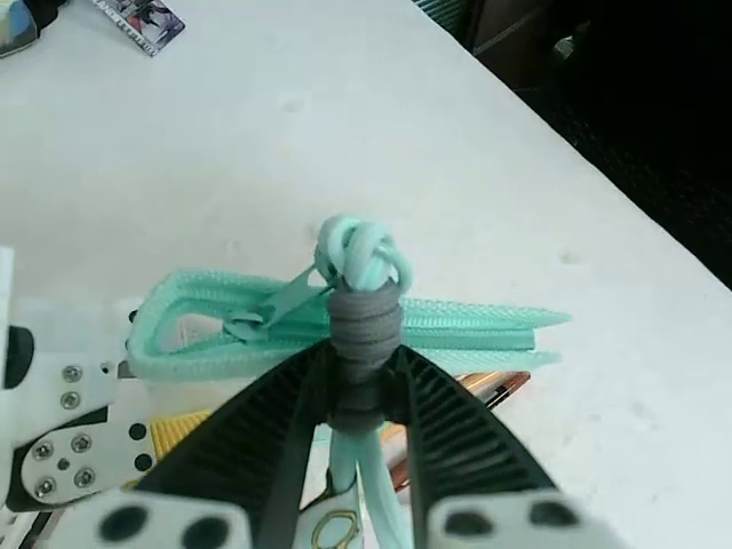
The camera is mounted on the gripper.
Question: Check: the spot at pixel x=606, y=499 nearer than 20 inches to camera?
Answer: yes

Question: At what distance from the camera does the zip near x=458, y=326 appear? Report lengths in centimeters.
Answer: Depth: 15.9 centimeters.

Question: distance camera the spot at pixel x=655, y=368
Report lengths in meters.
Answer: 0.433 meters.

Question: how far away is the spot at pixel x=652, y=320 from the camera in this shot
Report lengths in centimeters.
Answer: Depth: 45.0 centimeters.

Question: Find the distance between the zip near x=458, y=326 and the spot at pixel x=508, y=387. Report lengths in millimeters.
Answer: ~260 millimeters

